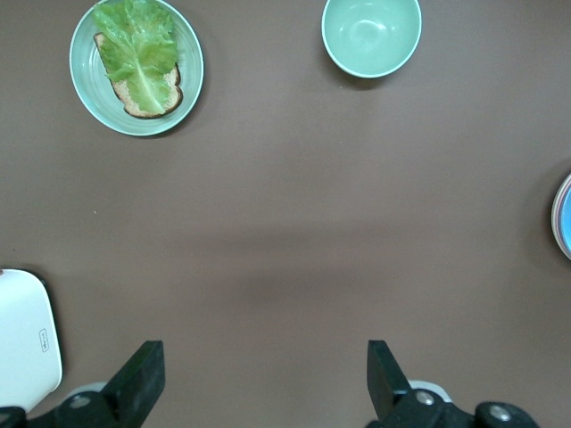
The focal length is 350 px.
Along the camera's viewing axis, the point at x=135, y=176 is 56 centimetres out.
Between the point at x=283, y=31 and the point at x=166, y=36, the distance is 17 centimetres.
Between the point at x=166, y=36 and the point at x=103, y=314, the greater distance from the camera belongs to the point at x=103, y=314.
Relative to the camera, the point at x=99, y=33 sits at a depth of 50 centimetres.
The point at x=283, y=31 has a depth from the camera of 51 centimetres.
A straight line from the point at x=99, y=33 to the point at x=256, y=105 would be 25 centimetres long.
